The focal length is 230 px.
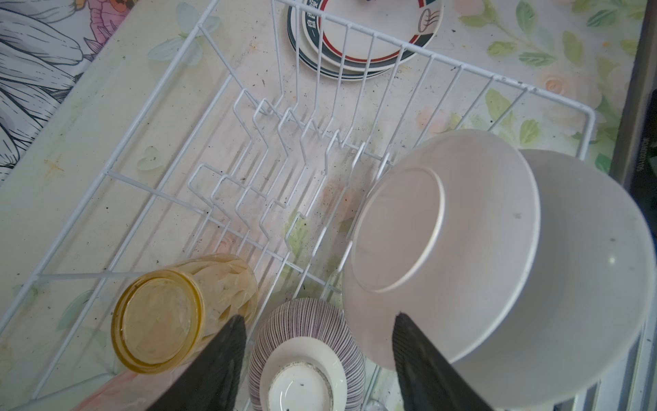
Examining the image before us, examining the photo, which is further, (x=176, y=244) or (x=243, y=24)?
(x=243, y=24)

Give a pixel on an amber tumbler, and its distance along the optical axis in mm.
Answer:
[159,313], 159 mm

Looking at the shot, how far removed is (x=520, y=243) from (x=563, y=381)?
0.208 ft

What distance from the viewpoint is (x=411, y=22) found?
315 mm

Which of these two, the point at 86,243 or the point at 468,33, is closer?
the point at 86,243

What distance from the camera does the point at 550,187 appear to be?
142 mm

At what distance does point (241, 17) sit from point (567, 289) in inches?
17.85

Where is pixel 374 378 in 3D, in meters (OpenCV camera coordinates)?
(0.057, 0.178, 0.243)

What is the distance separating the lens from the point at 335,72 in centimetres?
31.2

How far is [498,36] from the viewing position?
0.323 m

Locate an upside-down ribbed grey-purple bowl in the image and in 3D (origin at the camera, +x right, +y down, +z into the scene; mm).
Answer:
[305, 330], at (-12, 104, 194)

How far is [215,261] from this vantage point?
8.11 inches

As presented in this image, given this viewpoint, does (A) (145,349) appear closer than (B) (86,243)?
Yes

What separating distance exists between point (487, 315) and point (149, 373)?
202 mm

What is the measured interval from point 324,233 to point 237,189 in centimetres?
12.3

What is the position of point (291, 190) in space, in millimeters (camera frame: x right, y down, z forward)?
(-36, -9, 291)

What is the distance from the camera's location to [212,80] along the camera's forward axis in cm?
33.1

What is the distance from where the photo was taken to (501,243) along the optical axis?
0.113 metres

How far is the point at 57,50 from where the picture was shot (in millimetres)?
330

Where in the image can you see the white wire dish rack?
(462, 67)
